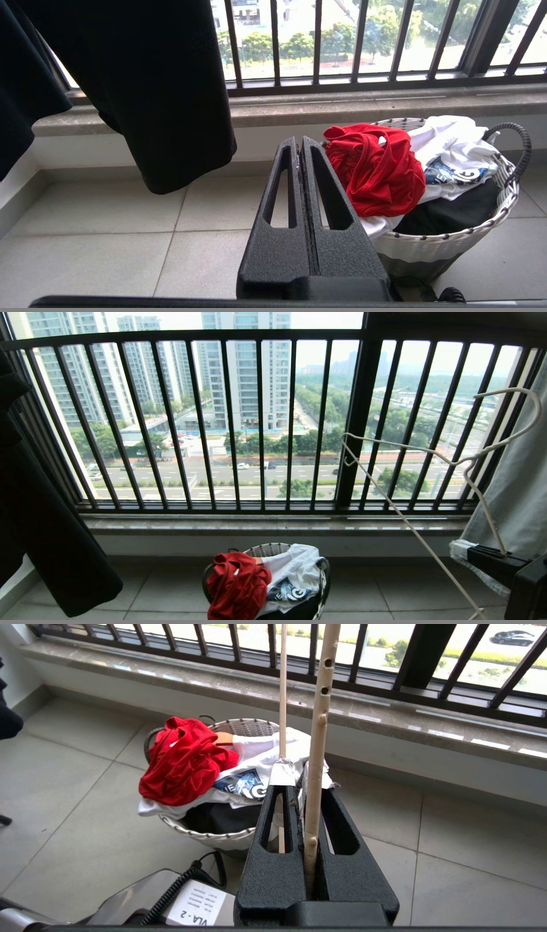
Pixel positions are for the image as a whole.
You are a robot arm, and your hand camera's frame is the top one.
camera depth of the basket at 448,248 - 50.3 cm
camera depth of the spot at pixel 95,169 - 107.4 cm
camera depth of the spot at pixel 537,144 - 98.5 cm
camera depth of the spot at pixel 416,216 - 55.2 cm
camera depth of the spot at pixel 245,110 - 93.1 cm
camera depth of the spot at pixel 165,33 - 24.6 cm
